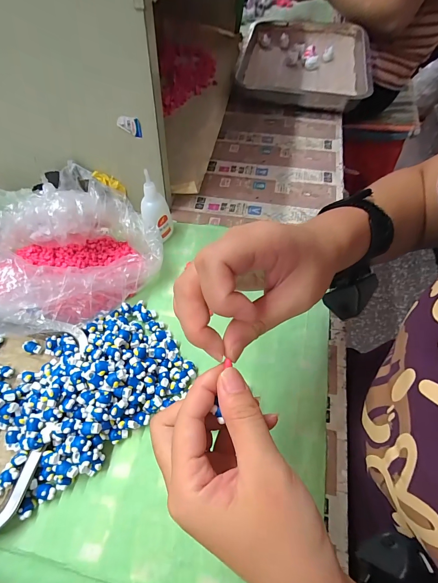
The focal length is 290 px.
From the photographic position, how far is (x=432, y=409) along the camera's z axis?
16.7cm

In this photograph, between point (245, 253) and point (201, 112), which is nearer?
point (245, 253)

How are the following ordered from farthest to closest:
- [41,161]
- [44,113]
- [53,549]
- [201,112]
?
[201,112] → [41,161] → [44,113] → [53,549]

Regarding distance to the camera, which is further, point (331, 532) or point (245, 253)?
point (331, 532)

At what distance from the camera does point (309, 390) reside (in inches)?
11.74

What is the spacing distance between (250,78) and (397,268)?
522 mm

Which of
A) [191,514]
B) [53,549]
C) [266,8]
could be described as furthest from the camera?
[266,8]

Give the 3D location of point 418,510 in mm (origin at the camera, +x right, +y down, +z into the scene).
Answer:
(112, 125, 152)

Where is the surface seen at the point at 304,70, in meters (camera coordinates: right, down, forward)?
(0.162, -0.420, 0.679)

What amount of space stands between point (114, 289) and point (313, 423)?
0.264 meters

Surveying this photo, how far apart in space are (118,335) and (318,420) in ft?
0.731

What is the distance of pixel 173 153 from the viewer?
0.511 m

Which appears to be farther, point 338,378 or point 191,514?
point 338,378

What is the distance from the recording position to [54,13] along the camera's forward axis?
0.327m

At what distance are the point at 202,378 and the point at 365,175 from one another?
1.060 m

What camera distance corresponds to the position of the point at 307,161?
53.1cm

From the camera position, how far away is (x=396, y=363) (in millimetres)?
216

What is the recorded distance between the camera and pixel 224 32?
69.8 cm

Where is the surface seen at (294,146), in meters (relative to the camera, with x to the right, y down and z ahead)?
(0.122, -0.231, 0.551)

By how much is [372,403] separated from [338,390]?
2.58 inches

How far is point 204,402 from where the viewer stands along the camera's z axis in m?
0.151

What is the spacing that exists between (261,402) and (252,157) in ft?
1.355

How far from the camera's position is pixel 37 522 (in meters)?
0.209
